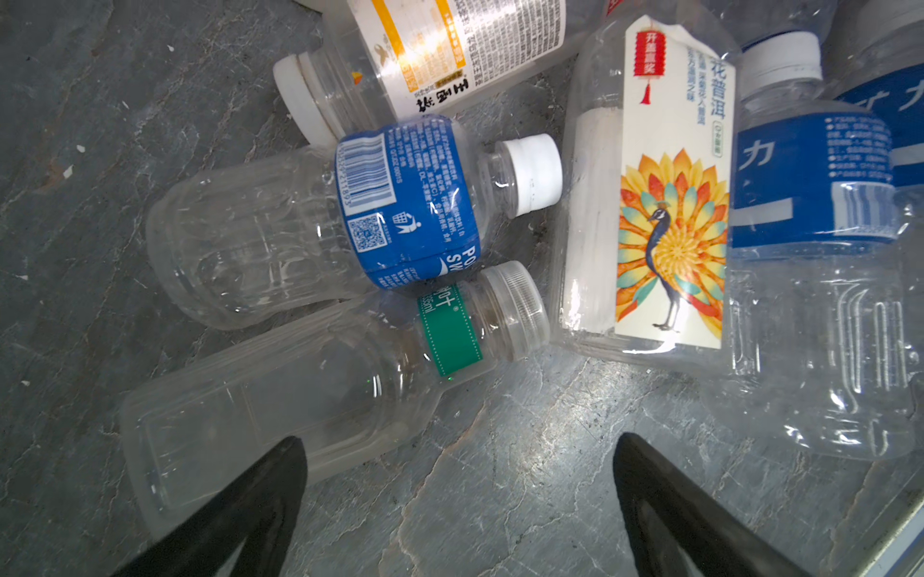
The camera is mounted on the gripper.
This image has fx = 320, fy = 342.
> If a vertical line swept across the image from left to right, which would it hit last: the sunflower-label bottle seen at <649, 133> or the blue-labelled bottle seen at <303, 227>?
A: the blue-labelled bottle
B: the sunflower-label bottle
B: the sunflower-label bottle
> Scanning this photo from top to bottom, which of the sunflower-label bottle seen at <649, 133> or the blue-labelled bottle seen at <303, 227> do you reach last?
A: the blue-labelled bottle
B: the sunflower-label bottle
A: the blue-labelled bottle
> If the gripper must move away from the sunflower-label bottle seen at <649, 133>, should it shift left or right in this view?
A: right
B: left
B: left
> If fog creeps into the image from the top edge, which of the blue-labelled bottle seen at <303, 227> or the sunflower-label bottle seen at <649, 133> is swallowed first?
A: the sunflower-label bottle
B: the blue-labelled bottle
A: the sunflower-label bottle
